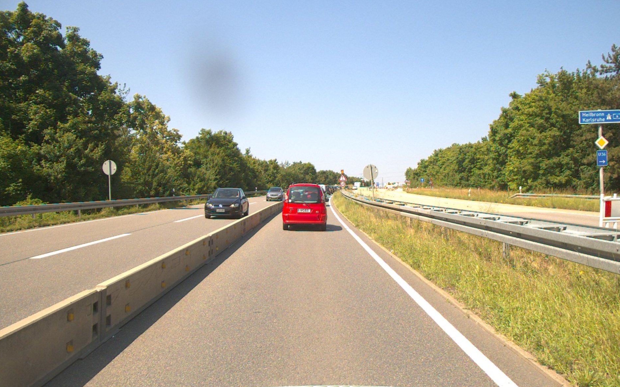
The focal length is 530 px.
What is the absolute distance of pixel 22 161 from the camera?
91.3ft

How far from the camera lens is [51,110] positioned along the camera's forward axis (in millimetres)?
32582

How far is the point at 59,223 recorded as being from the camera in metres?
21.5

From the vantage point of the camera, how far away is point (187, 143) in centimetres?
7230

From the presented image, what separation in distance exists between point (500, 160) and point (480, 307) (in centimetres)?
5732

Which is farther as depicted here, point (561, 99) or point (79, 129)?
point (561, 99)

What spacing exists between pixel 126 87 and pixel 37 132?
52.7 ft

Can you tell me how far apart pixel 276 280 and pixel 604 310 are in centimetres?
523

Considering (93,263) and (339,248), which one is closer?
(93,263)

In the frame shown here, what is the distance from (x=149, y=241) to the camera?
14890mm

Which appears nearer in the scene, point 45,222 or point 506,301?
point 506,301

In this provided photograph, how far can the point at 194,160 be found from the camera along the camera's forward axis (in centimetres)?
6886

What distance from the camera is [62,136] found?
30.9m

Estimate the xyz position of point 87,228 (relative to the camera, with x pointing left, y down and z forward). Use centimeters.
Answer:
(799, 120, 1922)

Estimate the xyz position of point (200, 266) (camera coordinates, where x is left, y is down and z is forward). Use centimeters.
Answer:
(206, 131, 1005)

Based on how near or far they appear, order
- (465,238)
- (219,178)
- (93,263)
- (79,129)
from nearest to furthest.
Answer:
1. (93,263)
2. (465,238)
3. (79,129)
4. (219,178)

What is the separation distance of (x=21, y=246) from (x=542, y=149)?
41929mm

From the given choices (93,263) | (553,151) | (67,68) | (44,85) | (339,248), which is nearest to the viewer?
(93,263)

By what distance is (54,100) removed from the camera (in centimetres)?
3225

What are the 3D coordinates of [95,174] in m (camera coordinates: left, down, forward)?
(13.76, -1.17, 34.21)

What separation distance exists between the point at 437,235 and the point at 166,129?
51884 mm

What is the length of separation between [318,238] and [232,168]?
58.0m

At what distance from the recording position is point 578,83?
45489mm
